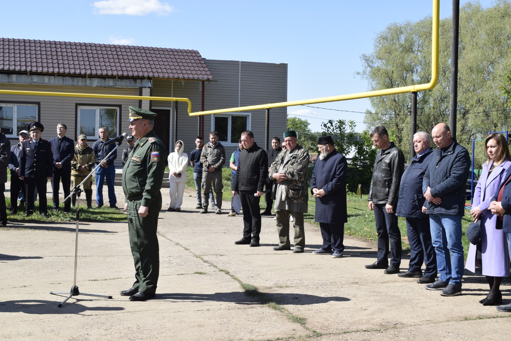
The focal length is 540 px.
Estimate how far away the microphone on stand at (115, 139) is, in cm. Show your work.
Opposite edges: (104, 145), (127, 135)
Actual size ≈ 29.0 cm
Size in the image = √((127 − 104)² + (145 − 135)²) = 25 px
Distance from the camera = focal length × actual size / size in the image = 540 × 29.0 / 25 = 626.4 cm
